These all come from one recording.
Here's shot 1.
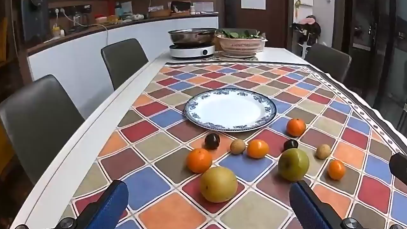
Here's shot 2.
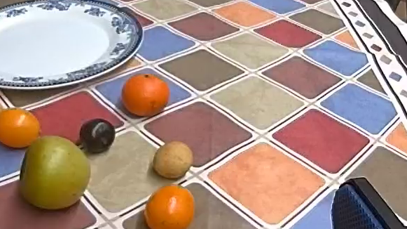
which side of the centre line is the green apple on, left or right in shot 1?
right
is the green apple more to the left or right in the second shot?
left
